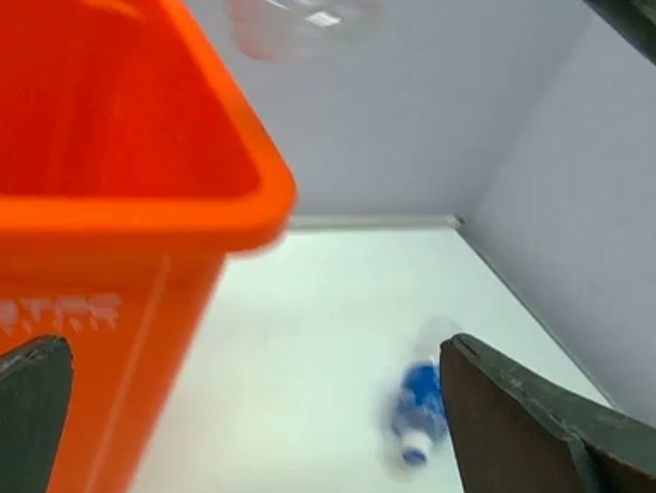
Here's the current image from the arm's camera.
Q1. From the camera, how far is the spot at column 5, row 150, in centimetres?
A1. The spot at column 5, row 150 sits about 50.2 centimetres away.

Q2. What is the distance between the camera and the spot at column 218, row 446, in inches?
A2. It's 25.1 inches away.

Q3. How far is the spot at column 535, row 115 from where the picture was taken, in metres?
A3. 1.093 metres or so.

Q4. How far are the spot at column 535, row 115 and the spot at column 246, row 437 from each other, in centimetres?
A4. Close to 72.1 centimetres.

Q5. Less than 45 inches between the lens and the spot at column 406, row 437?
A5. Yes.

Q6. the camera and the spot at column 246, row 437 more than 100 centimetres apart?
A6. No.

